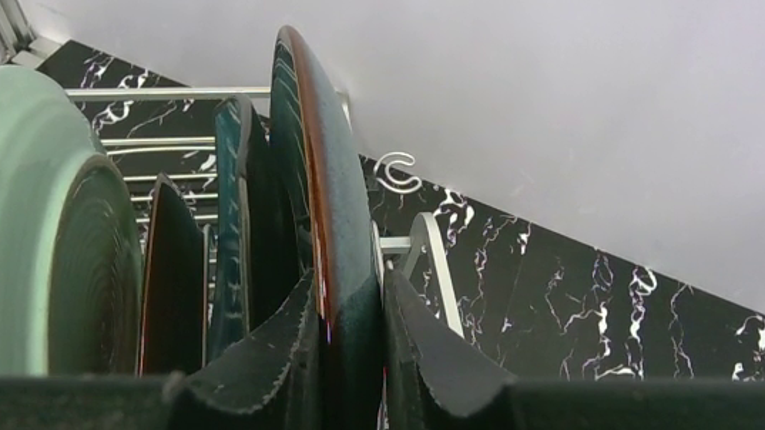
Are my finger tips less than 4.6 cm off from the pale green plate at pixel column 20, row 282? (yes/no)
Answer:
No
